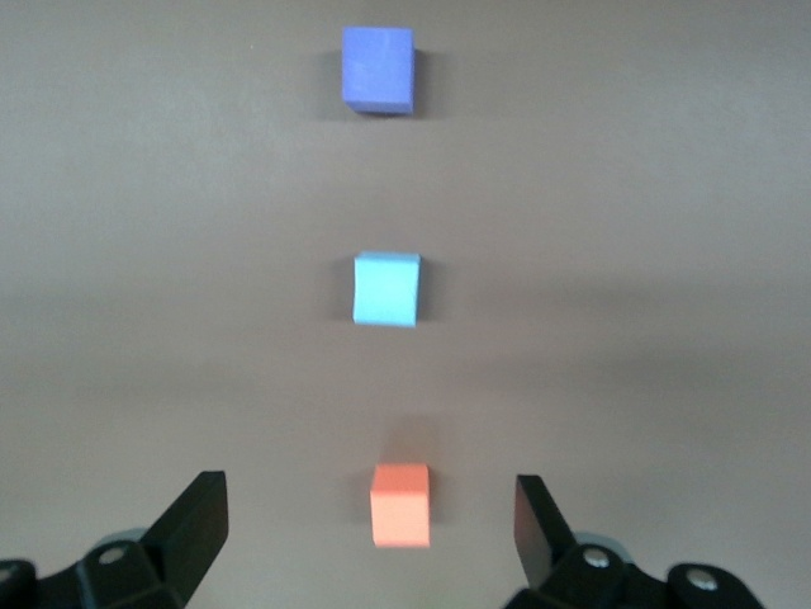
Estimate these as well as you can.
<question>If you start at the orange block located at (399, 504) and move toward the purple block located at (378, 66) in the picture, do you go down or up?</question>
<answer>up</answer>
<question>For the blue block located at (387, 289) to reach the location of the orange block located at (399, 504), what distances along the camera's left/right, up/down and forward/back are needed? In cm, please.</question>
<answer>right: 1.1 / down: 22.8 / forward: 5.3</answer>
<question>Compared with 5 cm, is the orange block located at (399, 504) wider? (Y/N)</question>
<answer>Y.</answer>
